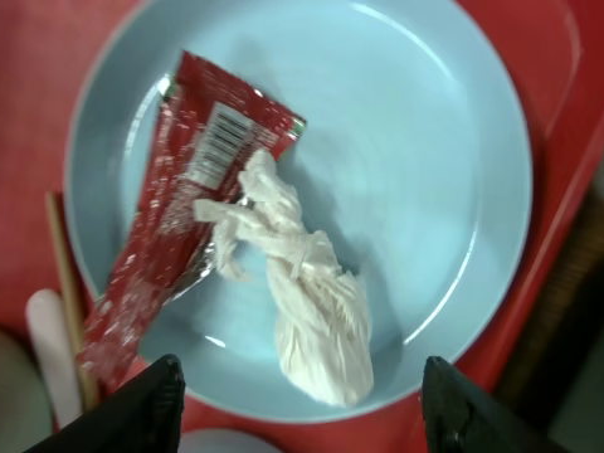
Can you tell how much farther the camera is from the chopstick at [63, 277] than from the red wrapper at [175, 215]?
42 millimeters.

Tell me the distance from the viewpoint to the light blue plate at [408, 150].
162 millimeters.

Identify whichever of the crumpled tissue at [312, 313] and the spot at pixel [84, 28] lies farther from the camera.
The spot at pixel [84, 28].

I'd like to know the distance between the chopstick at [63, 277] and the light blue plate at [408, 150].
173 millimeters.

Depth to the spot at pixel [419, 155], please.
161 millimeters.

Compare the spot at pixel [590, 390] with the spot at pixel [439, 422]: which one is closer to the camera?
The spot at pixel [439, 422].

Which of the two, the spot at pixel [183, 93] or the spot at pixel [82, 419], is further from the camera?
The spot at pixel [183, 93].

